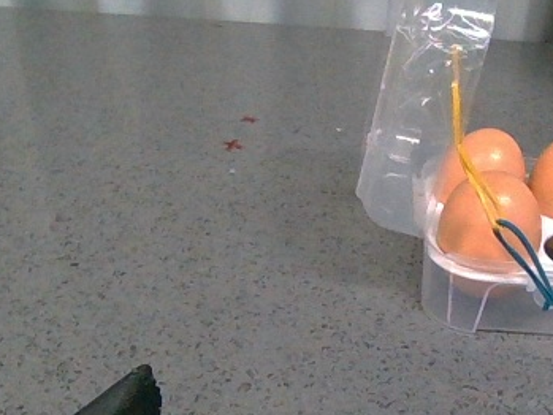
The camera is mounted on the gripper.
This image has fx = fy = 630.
[request] Order the spot at (246, 304) and the spot at (349, 373) by distance to the camera: which is closest?
[reply] the spot at (349, 373)
[request] What depth would a depth sensor at the camera report for the spot at (108, 46)?
[reply] approximately 63.9 cm
[request] Pick the farther one: the spot at (75, 266) or the spot at (163, 81).
[reply] the spot at (163, 81)
[request] Of the two, the spot at (75, 163) and the spot at (37, 41), which is closest to the camera?
[reply] the spot at (75, 163)
[request] Using depth, how far is the spot at (349, 373) from the spot at (108, 46)?
[reply] approximately 49.2 cm
[request] Between the spot at (75, 266) and the spot at (163, 81), what's the distance?
[reply] approximately 27.4 cm
